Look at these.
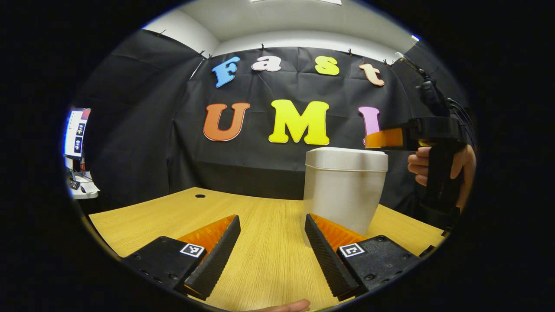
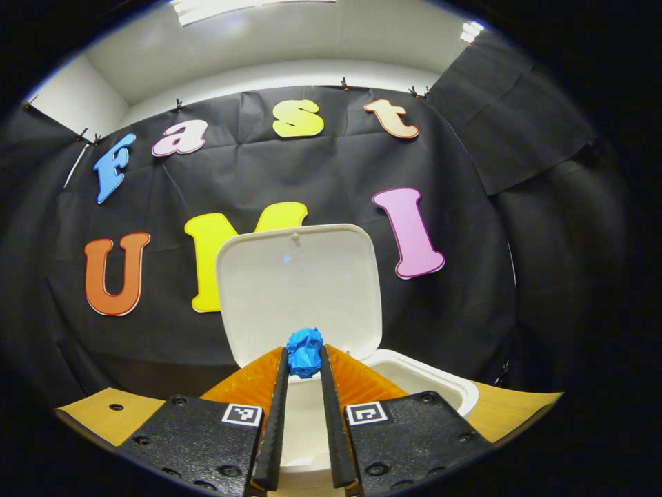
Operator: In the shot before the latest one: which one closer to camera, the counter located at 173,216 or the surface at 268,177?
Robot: the counter located at 173,216
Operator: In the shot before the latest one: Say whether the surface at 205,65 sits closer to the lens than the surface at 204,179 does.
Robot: no
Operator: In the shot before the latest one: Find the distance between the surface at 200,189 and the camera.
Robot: 66.5 cm.
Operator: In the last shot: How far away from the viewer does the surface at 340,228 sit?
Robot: I'd estimate 23.7 cm.
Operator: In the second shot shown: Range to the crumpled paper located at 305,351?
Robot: Looks like 12.9 cm.
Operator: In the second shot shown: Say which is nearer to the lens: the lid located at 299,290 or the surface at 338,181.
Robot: The lid located at 299,290.
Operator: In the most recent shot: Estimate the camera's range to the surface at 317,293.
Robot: Approximately 22.9 cm.
